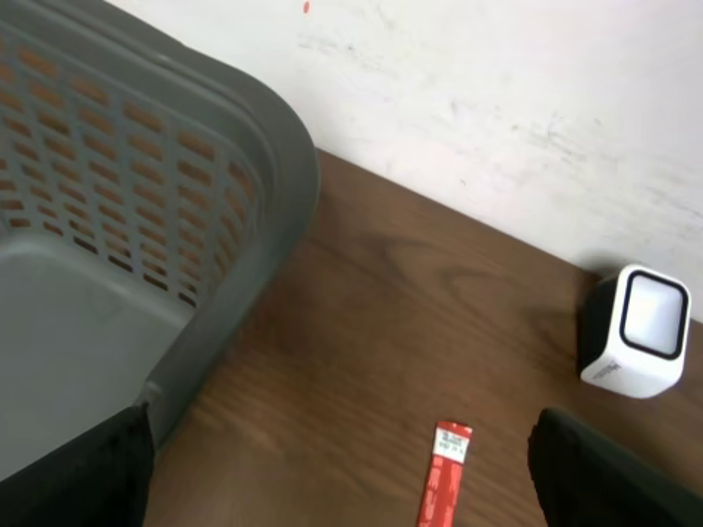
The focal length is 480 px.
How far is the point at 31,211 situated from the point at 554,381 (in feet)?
1.776

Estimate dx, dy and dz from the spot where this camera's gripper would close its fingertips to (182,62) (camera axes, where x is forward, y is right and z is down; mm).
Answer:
(143, -83, -136)

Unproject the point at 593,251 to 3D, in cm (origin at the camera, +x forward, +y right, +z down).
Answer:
(59.4, 30.0, -1.5)

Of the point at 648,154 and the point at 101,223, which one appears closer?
the point at 101,223

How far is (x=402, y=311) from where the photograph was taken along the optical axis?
0.523 meters

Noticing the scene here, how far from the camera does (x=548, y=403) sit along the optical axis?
20.09 inches

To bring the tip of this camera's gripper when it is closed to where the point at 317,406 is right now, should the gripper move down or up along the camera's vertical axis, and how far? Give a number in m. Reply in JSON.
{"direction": "down", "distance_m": 0.101}

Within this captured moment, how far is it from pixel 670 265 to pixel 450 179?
281mm

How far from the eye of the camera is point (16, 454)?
34.4 cm

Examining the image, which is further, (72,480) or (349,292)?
(349,292)

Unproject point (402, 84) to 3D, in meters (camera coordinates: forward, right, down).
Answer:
(0.508, 0.054, -0.191)

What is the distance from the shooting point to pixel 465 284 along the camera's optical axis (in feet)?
1.841

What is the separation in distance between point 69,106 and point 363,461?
1.195 feet

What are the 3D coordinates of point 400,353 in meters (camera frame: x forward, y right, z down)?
(0.497, 0.051, 0.094)

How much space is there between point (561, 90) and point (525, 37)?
0.208ft

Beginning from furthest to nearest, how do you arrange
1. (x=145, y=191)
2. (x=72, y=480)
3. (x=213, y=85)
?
(x=145, y=191) → (x=213, y=85) → (x=72, y=480)

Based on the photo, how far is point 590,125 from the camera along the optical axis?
1.550ft

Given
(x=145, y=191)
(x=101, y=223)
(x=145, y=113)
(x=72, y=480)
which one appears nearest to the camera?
(x=72, y=480)

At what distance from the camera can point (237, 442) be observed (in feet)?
1.359

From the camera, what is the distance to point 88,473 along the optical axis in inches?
2.77

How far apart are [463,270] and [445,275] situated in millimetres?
27

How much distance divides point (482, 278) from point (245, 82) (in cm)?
40.9

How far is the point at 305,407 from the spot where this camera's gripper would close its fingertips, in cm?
36.6

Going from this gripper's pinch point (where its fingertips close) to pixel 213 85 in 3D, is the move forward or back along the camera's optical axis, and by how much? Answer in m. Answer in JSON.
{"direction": "forward", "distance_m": 0.142}

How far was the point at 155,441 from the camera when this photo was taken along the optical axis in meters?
0.152

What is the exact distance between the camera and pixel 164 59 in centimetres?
23.8

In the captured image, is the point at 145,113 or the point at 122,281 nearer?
the point at 145,113
